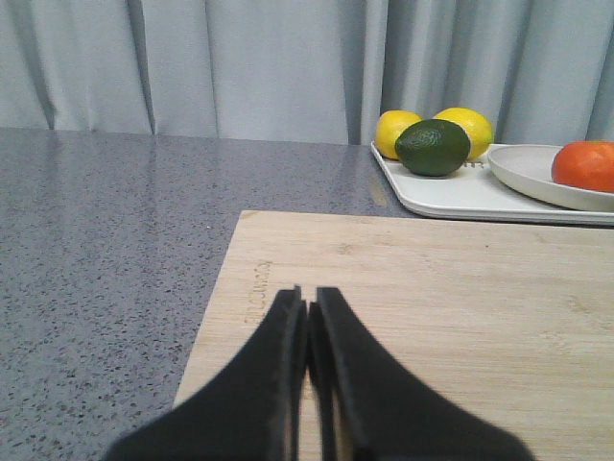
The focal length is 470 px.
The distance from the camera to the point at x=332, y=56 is 25.5in.
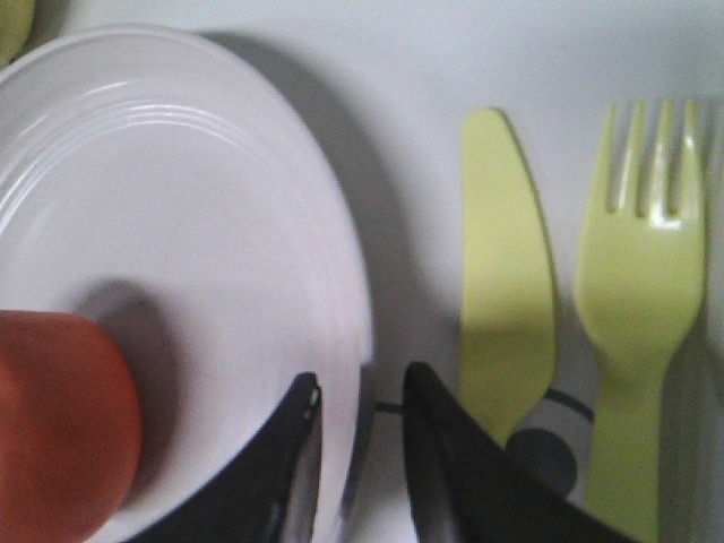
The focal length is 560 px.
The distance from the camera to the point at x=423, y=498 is 3.7in.
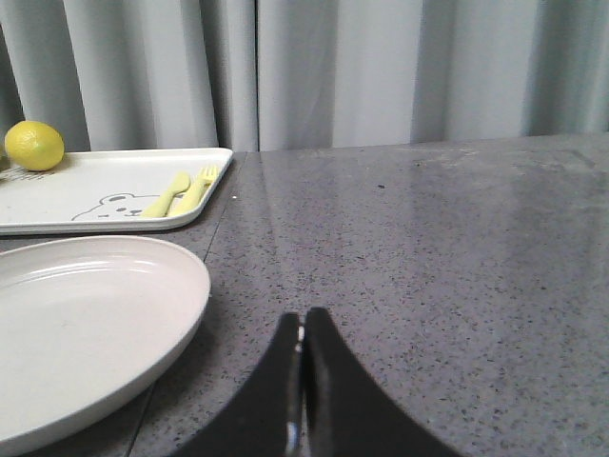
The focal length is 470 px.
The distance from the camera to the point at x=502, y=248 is 14.6in.
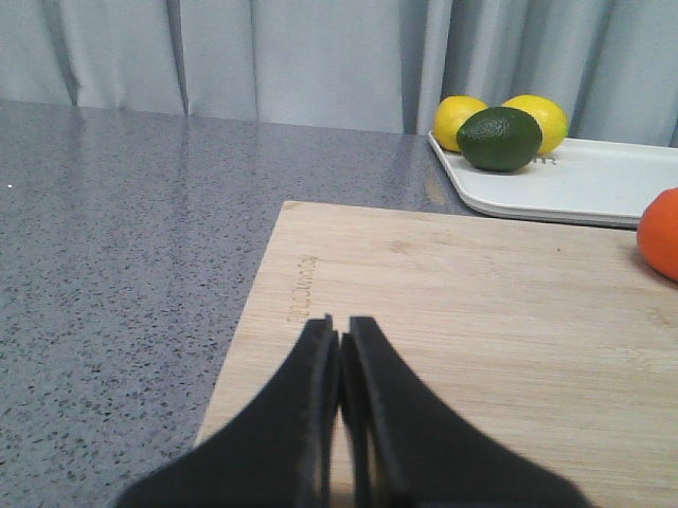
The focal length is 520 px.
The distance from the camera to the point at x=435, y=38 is 25.2in.
